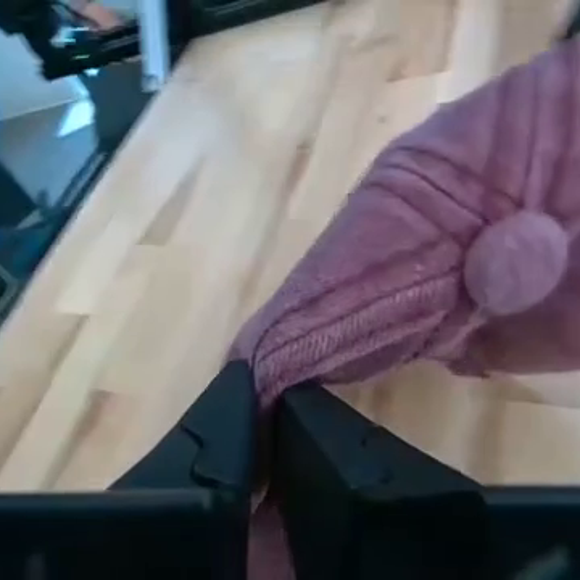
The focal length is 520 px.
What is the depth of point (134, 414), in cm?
32.2
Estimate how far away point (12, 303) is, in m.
0.45
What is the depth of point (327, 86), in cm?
46.7
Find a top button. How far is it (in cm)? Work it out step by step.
Position in the image: (516, 256)
Opposite edges: (467, 292), (566, 233)
Size in pixels = √((566 − 467)² + (292 − 233)²) = 115 px
Real size ≈ 1.9 cm
Depth = focal length × real size / size in pixels = 520 × 1.9 / 115 = 8.6 cm
